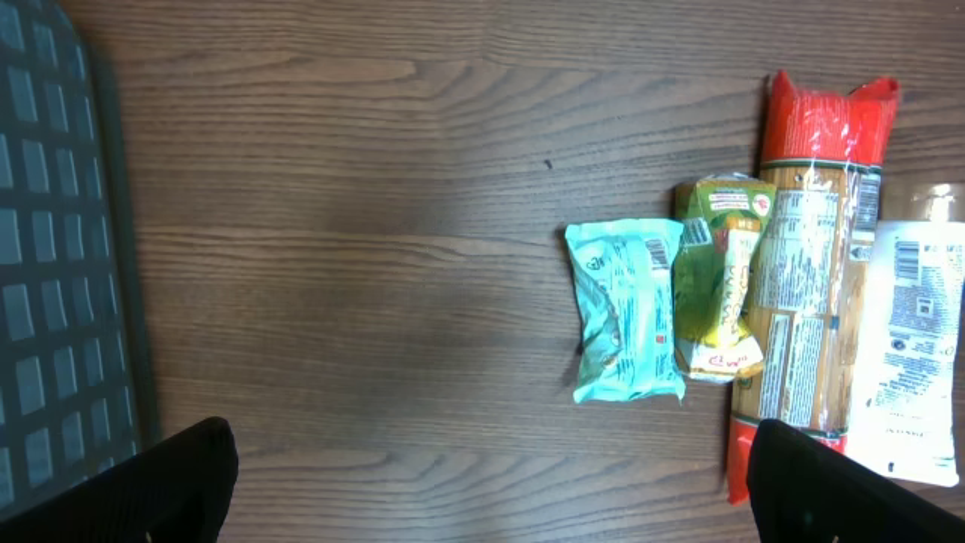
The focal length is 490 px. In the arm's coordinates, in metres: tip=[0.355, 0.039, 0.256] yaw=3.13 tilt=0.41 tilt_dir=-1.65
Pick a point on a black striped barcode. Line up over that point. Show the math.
Black striped barcode: pixel (869, 187)
Going straight down, the gripper lands at: (471, 300)
Gap right in the image ≈ 0.264 m
Gap up in the image ≈ 0.083 m
Image right, in the arm's axes = (cos(yaw), sin(yaw)) = (cos(3.13), sin(3.13)) = (-1.000, 0.012)
Image up, in the arm's axes = (-sin(yaw), cos(yaw)) = (-0.012, -1.000)
Move = gap right * image right + gap up * image up = 0.264 * (-1.000, 0.012) + 0.083 * (-0.012, -1.000) = (-0.265, -0.080) m
Target = tip + move = (0.355, 0.039) + (-0.265, -0.080) = (0.090, -0.041) m
Length of the move = sqrt((-0.265)^2 + (-0.080)^2) = 0.277 m
Already lined up (within 0.02 m)? 0.277 >= 0.02, so no
